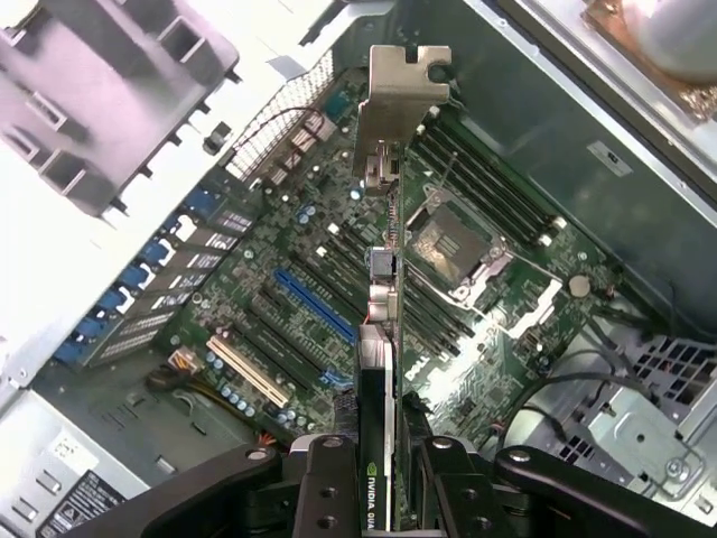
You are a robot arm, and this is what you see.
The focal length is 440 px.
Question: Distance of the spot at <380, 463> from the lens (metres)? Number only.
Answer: 0.134

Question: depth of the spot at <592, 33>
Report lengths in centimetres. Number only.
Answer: 42.0

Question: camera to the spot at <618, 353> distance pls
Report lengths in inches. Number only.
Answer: 16.3

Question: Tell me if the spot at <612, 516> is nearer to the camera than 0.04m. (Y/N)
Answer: N.

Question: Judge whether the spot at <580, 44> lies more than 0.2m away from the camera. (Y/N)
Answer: Y.

